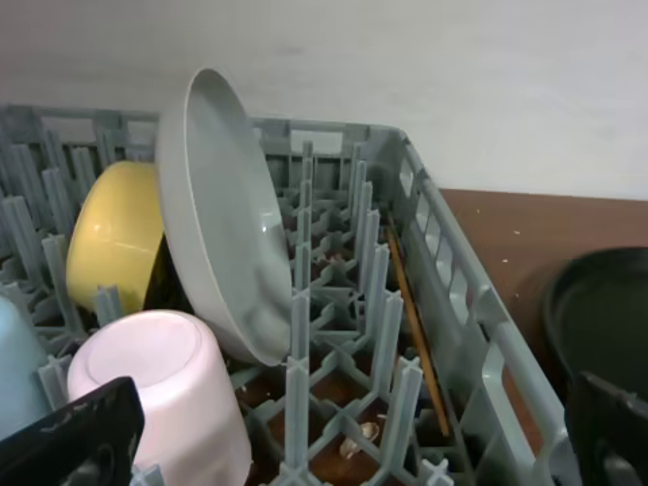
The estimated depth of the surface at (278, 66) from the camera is 55.8cm.
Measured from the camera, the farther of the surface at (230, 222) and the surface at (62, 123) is the surface at (62, 123).
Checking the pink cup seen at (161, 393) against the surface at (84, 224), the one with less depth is the pink cup seen at (161, 393).
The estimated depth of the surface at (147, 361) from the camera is 18.8cm.
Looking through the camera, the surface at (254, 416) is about 26.2cm away.
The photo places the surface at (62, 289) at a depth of 31.0cm.
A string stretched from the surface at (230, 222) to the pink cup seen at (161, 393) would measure 15.5cm.
